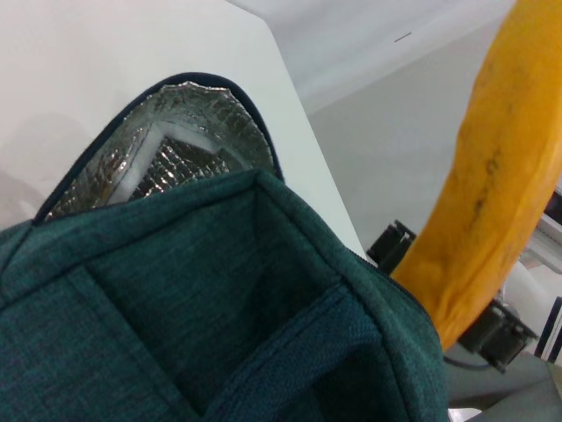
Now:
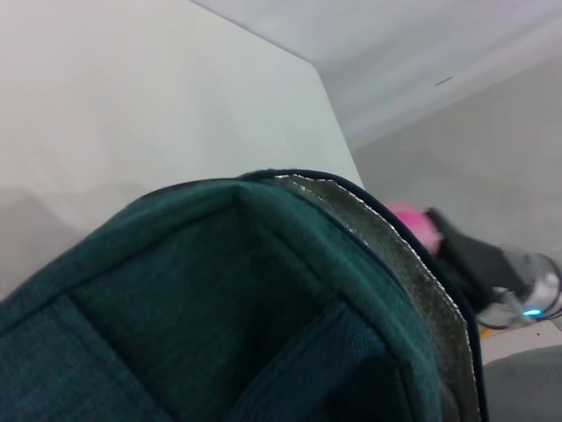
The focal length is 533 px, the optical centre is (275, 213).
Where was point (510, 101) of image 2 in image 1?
[468, 58]
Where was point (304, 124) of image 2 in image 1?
[253, 84]
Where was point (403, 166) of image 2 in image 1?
[363, 126]
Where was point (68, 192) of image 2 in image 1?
out of view
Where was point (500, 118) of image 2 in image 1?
[459, 75]
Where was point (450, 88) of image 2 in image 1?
[408, 45]
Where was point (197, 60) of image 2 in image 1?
[128, 15]
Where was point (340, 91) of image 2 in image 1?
[295, 49]
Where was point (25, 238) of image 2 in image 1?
out of view
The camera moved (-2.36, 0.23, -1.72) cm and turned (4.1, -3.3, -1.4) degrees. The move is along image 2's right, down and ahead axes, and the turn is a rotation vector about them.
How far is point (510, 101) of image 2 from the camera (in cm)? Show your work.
Same point in image 1: (468, 58)
Lens distortion: small
Without the rotation = (468, 58) rotated by (-4.1, 3.3, 1.4) degrees = (503, 101)
Shift in x = 503 - 510 = -7 px, too small to triangulate
Depth by eye ~ 141.0 cm
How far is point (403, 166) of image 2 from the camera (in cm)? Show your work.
Same point in image 1: (363, 126)
Lens distortion: small
Without the rotation = (363, 126) rotated by (-4.1, 3.3, 1.4) degrees = (396, 167)
Shift in x = 396 - 403 = -7 px, too small to triangulate
Depth by eye ~ 152.0 cm
